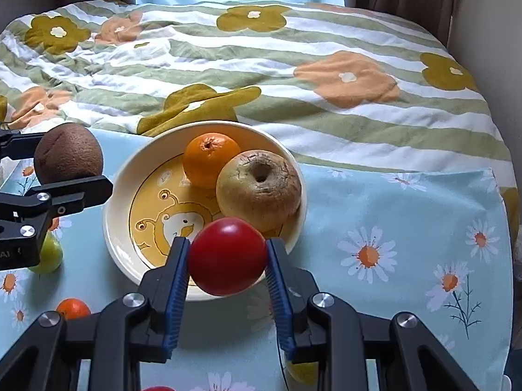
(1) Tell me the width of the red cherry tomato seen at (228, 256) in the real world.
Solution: 2.9 centimeters.
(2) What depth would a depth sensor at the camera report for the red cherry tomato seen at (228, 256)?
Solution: 10.0 centimeters.
